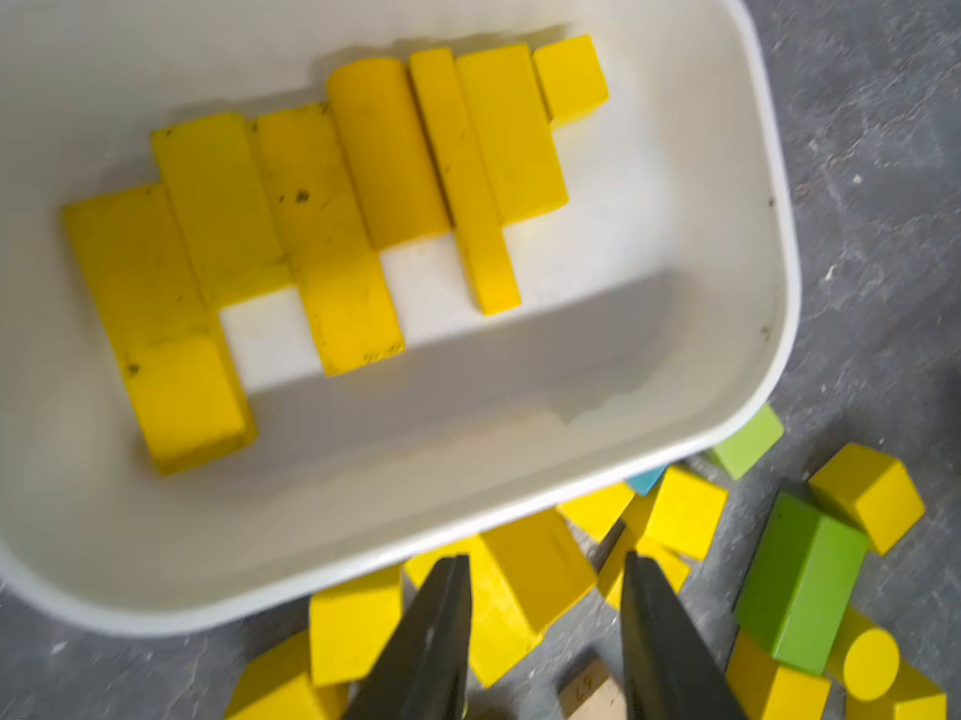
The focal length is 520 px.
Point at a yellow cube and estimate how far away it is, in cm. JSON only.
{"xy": [865, 491], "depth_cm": 23.4}
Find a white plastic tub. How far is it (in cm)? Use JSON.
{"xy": [547, 399], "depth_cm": 22.0}
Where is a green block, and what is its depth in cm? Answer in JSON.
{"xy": [808, 559], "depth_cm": 22.5}
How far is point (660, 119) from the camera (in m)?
0.23
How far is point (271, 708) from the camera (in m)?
0.18
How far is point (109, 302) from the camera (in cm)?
17.1
